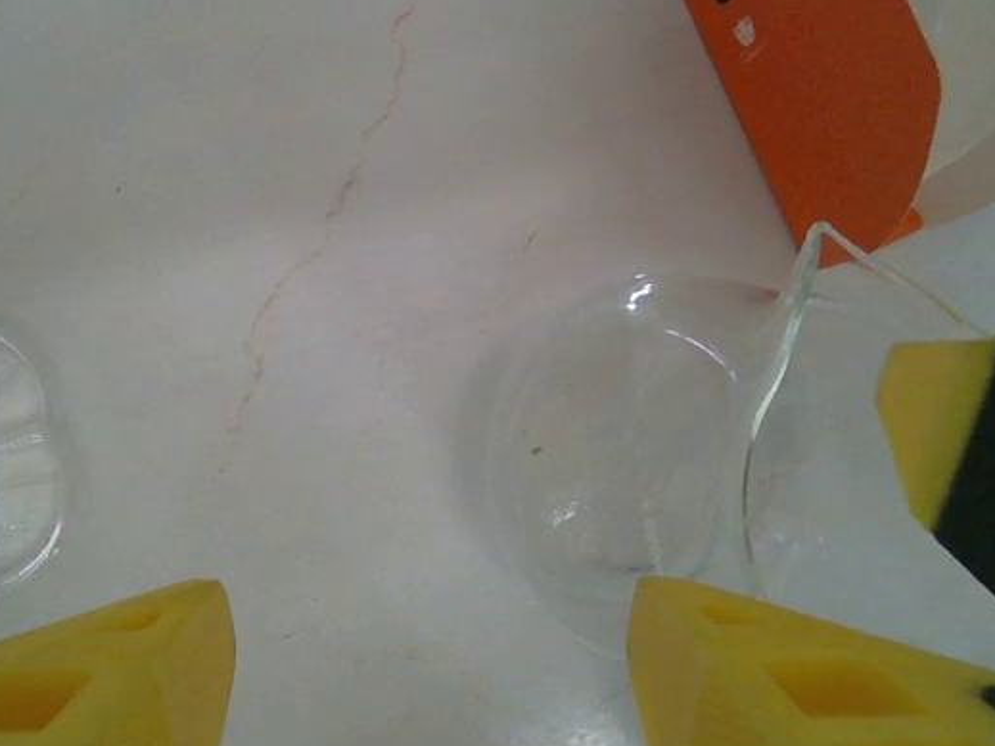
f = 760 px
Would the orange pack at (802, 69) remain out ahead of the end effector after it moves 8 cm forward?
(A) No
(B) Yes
(B)
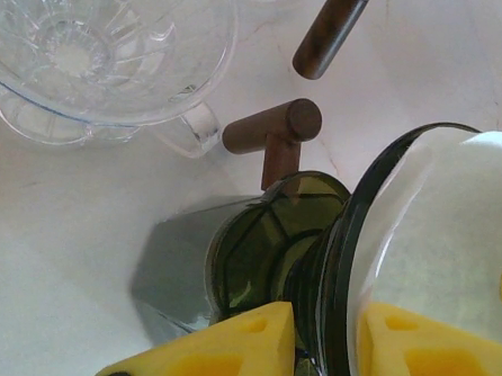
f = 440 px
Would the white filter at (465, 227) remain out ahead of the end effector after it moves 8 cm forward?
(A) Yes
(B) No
(B)
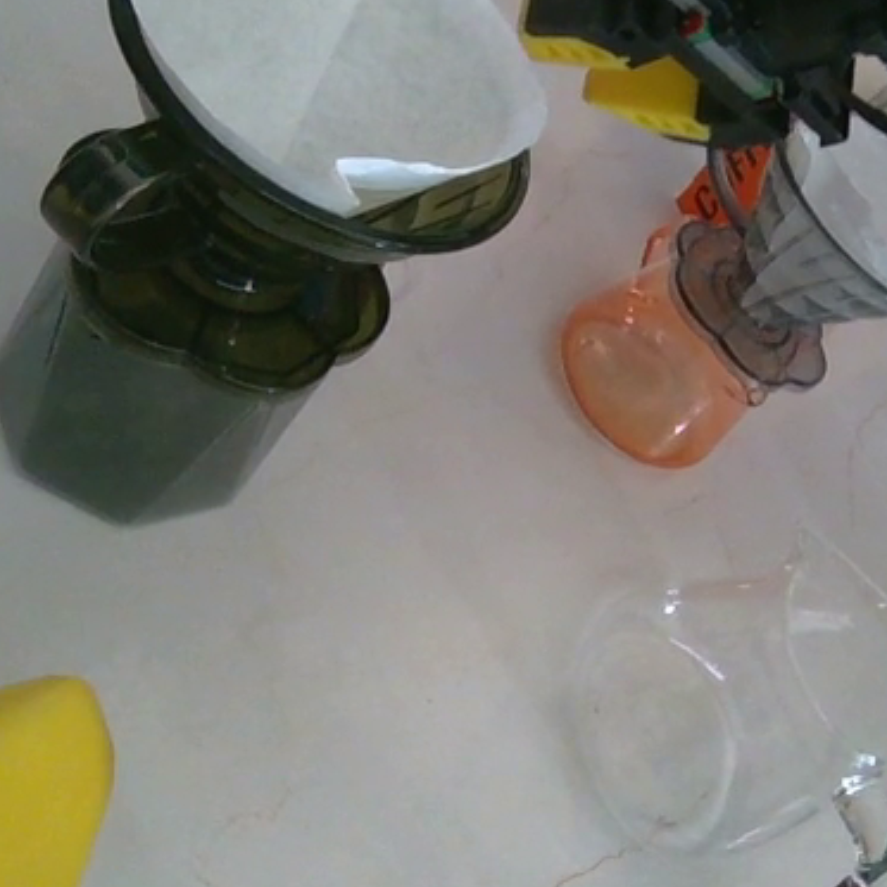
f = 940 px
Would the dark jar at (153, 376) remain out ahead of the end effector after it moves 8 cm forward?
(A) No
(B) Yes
(B)
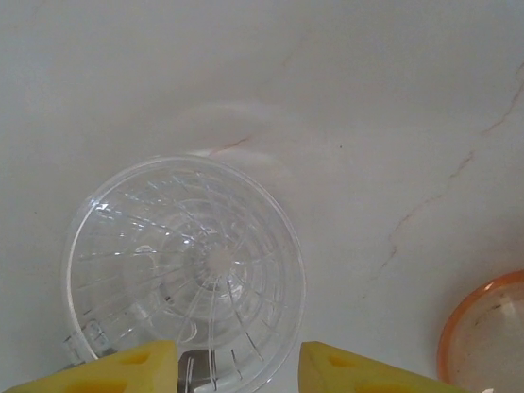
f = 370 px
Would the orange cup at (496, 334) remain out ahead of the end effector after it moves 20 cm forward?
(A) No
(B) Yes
(A)
